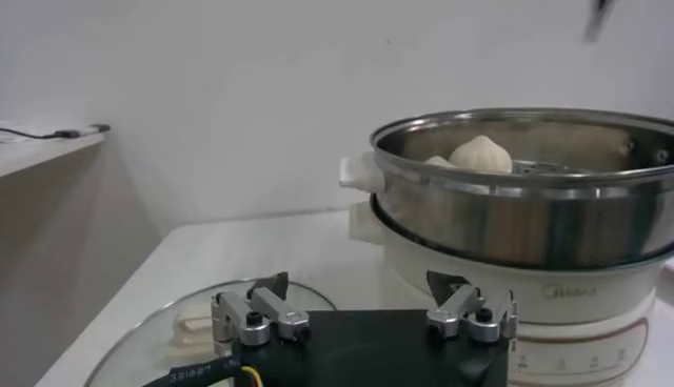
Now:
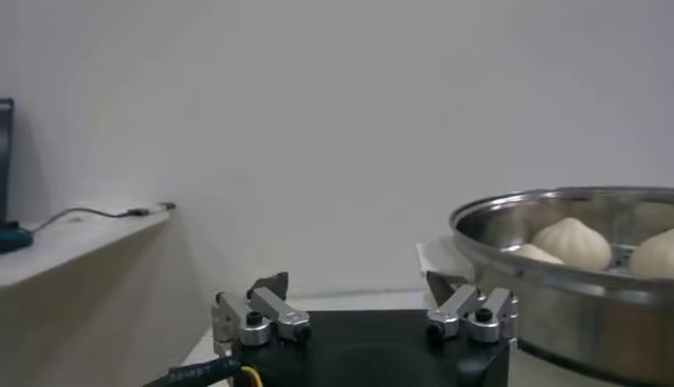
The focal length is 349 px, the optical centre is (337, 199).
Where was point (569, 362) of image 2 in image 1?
[447, 248]
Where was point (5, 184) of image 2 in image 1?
out of view
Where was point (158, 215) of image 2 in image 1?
[90, 137]
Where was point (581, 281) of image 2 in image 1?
[459, 182]
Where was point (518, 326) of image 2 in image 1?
[414, 223]
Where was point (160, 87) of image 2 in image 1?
out of view
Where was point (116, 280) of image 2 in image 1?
[53, 205]
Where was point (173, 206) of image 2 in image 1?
[107, 128]
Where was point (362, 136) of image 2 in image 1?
[302, 55]
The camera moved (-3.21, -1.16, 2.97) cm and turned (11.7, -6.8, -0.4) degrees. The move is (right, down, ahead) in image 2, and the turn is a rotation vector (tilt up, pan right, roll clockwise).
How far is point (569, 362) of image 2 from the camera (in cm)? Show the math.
Match in image 1: (447, 248)
Lens distortion: small
Without the rotation = (447, 248) rotated by (-11.7, 6.8, 0.4) degrees = (501, 329)
Disparity in x = 501 - 569 = -68 px
Pixels from centre = 501 - 337 = 164 px
Depth = (focal length · move right - pixels from centre · move ahead) / disparity = (349 · (-3.21) - 164 · 2.97) / (-68) = (-1120.29 - 487.08) / (-68) = -1607.37 / (-68) = 23.6 cm
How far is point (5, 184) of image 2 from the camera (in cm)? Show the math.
Match in image 1: out of view, so can't triangulate
Depth ≈ 66.6 cm
